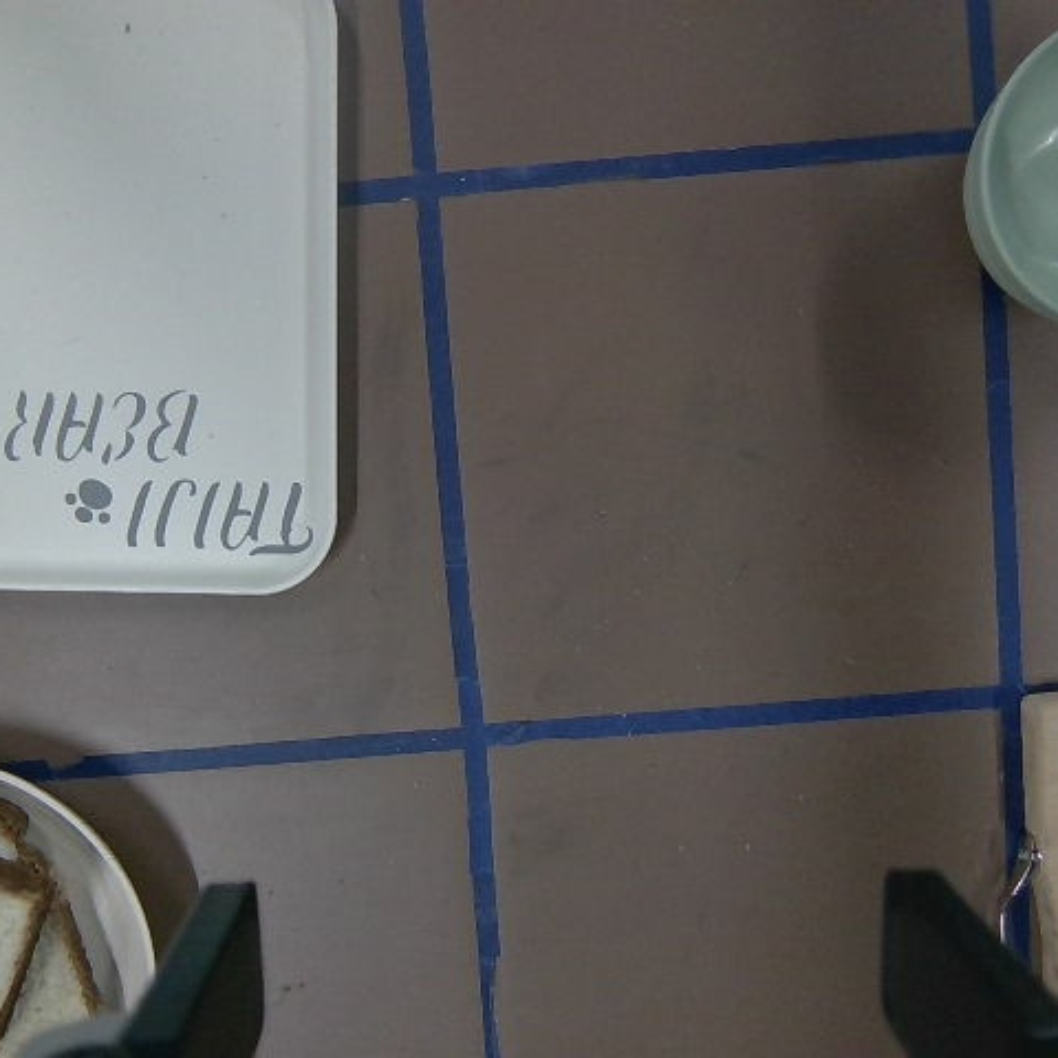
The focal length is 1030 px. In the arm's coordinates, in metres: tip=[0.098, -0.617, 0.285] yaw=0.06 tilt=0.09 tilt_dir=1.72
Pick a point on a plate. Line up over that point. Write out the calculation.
Plate: pixel (113, 876)
Where the gripper would land: (525, 646)
Gap right in the image: about -0.185 m
Gap up in the image: about -0.100 m
Image right, in the arm's axes = (cos(yaw), sin(yaw)) = (cos(0.06), sin(0.06)) = (0.998, 0.060)
Image up, in the arm's axes = (-sin(yaw), cos(yaw)) = (-0.060, 0.998)
Move = gap right * image right + gap up * image up = -0.185 * (0.998, 0.060) + (-0.100) * (-0.060, 0.998) = (-0.179, -0.111) m
New position = tip + move = (0.098, -0.617) + (-0.179, -0.111) = (-0.081, -0.728) m
Length of the move = sqrt((-0.179)^2 + (-0.111)^2) = 0.211 m
Lined up before the move (within 0.02 m)? 0.211 >= 0.02, so no
